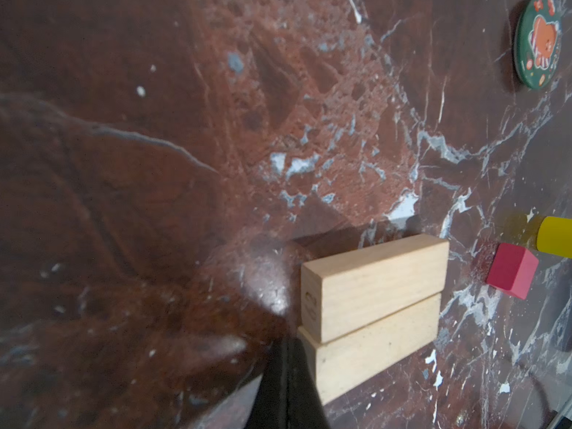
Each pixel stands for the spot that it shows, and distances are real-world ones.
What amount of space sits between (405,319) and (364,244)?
0.036m

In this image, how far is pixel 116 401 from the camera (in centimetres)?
7.4

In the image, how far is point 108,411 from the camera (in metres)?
0.073

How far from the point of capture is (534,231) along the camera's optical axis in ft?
0.669

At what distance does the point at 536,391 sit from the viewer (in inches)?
11.18

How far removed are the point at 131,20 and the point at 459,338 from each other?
0.230 m

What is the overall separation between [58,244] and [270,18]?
0.271ft

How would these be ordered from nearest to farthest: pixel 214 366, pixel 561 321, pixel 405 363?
pixel 214 366, pixel 405 363, pixel 561 321

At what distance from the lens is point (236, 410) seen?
0.094 metres

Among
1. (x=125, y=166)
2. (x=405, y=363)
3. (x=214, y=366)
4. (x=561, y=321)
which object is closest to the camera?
(x=125, y=166)

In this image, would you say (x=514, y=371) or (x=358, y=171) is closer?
(x=358, y=171)

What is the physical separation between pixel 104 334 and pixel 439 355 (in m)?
0.185

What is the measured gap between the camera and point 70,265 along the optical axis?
0.064 metres

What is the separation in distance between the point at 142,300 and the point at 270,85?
73 millimetres

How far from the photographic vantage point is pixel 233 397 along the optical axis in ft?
0.302

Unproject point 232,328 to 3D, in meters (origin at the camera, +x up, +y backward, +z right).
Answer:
(-0.037, -0.087, -0.019)

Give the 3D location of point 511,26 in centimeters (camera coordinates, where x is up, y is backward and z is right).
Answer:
(10.1, -13.8, 12.9)

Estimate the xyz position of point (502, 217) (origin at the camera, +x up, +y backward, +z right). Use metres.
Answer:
(-0.002, -0.171, 0.153)

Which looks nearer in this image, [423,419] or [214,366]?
[214,366]

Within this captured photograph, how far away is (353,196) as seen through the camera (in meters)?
0.103

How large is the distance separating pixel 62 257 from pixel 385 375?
5.97 inches

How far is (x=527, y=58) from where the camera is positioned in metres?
0.139

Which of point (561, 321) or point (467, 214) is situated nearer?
point (467, 214)
